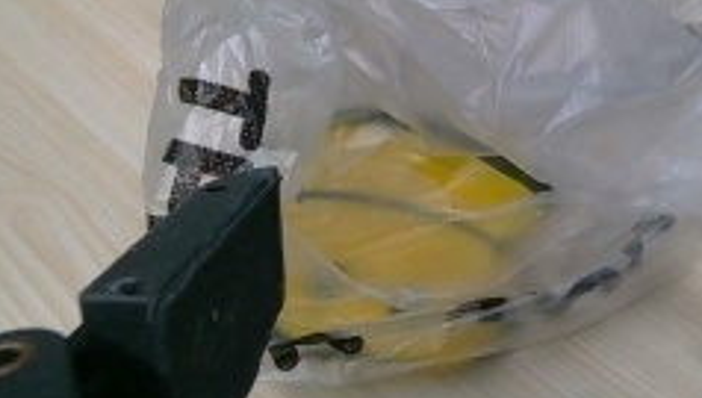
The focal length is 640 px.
farther from camera (the surface at (x=125, y=95) vs the surface at (x=491, y=51)) ... The surface at (x=125, y=95)
depth reading for the surface at (x=107, y=92) ... 261 mm
the surface at (x=494, y=290) distance from the surface at (x=107, y=92) ... 171 mm
camera depth of the surface at (x=494, y=290) ... 172 mm
measured depth of the surface at (x=213, y=145) ... 153 mm
